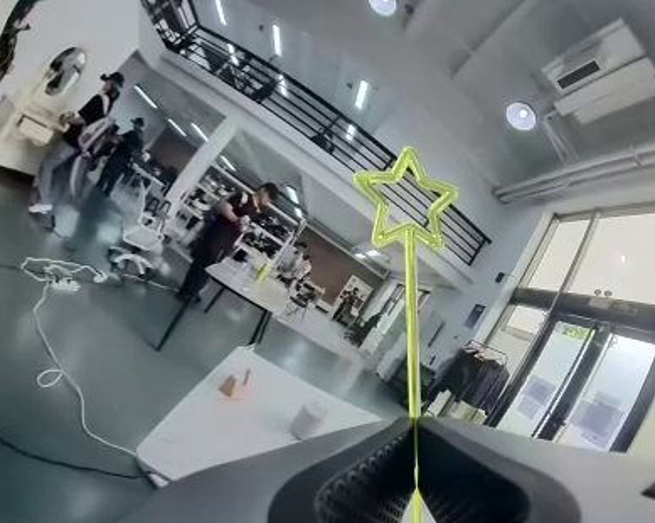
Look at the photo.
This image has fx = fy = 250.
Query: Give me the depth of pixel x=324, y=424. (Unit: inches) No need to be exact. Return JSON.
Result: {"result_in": 31}
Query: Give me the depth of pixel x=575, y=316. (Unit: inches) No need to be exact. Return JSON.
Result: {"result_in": 84}
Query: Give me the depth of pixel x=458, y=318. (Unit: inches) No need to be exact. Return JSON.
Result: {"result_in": 157}
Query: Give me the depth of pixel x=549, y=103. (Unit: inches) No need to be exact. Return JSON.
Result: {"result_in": 115}
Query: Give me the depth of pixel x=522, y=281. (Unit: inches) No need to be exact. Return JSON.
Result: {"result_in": 132}
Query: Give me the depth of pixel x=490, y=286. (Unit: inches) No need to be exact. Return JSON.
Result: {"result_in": 145}
